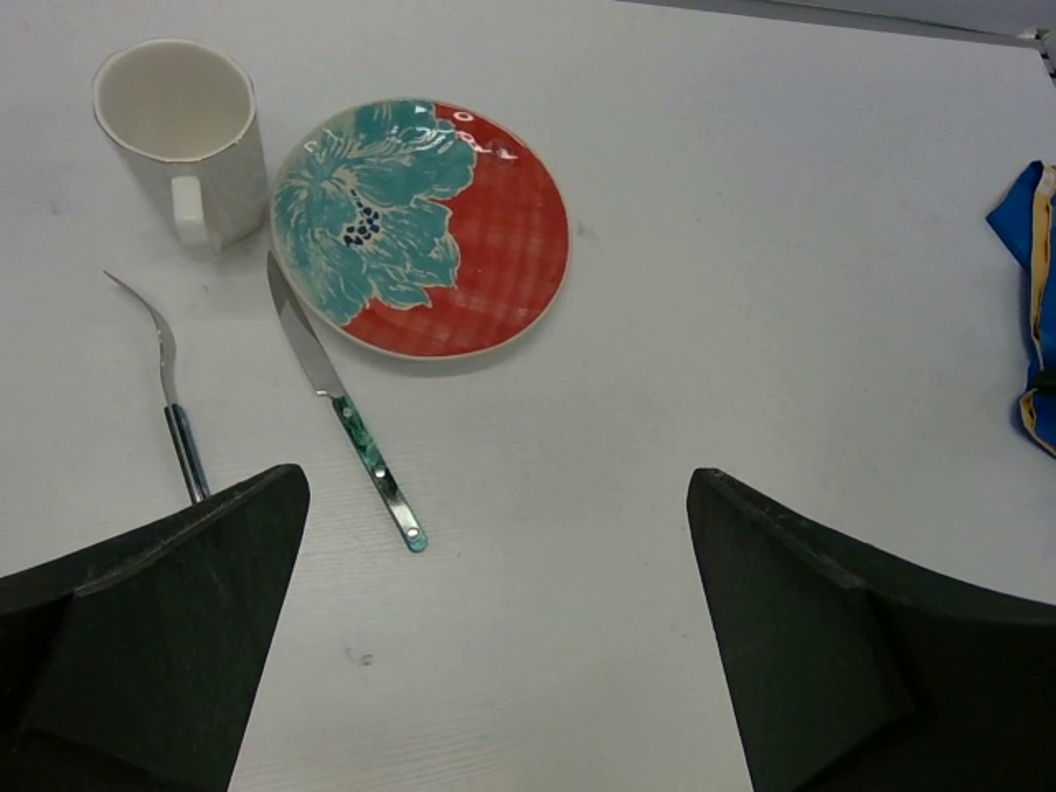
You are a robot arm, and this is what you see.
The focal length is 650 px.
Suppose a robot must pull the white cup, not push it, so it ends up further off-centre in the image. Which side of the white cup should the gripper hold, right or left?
Left.
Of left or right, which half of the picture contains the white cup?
Left.
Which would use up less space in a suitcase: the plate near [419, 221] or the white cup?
The white cup.
